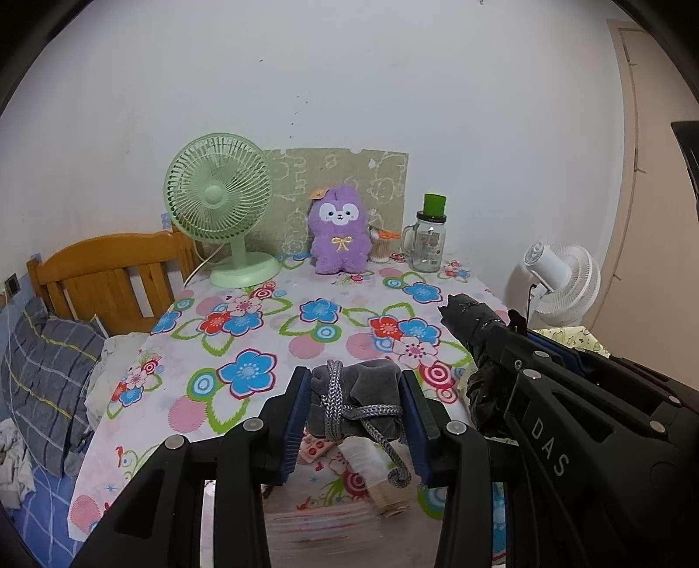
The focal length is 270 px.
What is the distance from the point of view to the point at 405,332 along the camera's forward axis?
0.431m

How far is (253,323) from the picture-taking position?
17.19 inches

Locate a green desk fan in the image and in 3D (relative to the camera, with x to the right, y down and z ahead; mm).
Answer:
(218, 202), at (-235, -181, 405)

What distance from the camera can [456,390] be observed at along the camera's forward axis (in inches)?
12.68

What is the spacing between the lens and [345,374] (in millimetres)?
117

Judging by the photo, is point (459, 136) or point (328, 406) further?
point (459, 136)

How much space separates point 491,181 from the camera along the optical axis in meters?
0.669

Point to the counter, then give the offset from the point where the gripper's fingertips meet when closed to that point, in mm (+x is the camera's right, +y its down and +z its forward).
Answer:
(261,323), offset (-153, -5, 307)

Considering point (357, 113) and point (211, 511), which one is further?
point (357, 113)

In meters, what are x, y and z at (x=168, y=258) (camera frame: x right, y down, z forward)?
(-0.513, -0.130, 0.618)

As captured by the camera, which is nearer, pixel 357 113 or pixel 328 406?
pixel 328 406

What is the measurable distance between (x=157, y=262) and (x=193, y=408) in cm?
56.1

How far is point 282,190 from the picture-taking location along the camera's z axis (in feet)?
2.046

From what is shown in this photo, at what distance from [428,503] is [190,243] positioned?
73.6cm

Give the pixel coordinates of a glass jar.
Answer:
(426, 245)

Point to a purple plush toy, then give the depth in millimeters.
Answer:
(336, 236), 581 millimeters

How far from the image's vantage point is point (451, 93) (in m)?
0.525

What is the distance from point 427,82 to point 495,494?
84.1 centimetres

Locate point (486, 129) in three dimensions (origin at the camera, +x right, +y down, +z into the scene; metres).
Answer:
(0.389, -0.508, 0.585)

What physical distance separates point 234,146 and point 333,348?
0.381 m

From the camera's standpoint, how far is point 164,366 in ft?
1.072

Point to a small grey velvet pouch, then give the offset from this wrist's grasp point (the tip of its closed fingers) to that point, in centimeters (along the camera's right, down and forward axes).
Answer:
(362, 393), offset (0.4, 0.1, -2.5)
